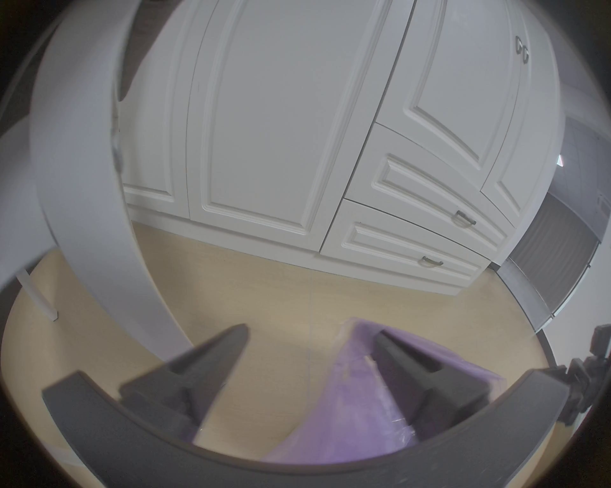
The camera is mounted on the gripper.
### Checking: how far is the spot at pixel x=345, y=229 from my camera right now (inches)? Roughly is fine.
Approx. 17 in.

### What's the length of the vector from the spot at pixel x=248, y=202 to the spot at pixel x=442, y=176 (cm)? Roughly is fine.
Approx. 50 cm.

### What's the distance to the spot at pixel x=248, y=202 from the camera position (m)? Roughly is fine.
Approx. 0.40 m.

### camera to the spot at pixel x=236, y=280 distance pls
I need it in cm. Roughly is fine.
Approx. 43 cm.

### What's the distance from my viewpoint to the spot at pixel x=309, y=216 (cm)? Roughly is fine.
Approx. 42 cm.

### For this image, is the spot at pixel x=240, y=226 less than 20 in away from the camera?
Yes.

